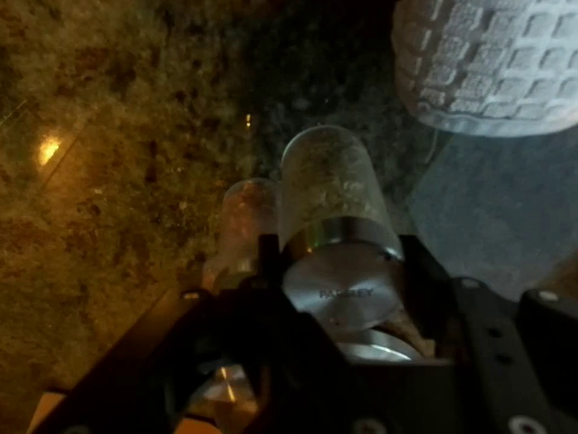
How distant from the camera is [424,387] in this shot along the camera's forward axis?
0.092 meters

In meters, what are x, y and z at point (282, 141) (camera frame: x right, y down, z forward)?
(-0.004, -0.044, 0.258)

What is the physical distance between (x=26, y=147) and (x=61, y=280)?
112 mm

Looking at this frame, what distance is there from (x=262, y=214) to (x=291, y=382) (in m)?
0.165

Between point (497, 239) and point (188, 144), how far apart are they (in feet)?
0.710

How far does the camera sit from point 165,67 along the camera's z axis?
0.744 feet

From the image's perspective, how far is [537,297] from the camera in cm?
12.4

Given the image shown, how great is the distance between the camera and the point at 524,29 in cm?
16.3

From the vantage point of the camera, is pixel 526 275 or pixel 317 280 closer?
pixel 317 280

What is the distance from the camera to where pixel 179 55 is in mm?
224

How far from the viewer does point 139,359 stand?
92 millimetres

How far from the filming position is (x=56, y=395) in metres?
0.393

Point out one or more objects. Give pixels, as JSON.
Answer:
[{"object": "clear glass jar", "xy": [332, 181]}]

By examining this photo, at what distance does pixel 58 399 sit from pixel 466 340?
0.408 meters

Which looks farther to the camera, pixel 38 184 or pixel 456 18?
pixel 38 184

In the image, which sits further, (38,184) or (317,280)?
(38,184)

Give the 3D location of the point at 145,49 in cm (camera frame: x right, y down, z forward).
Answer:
(-7.3, -8.5, 22.0)

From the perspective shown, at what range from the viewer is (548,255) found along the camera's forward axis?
327 mm
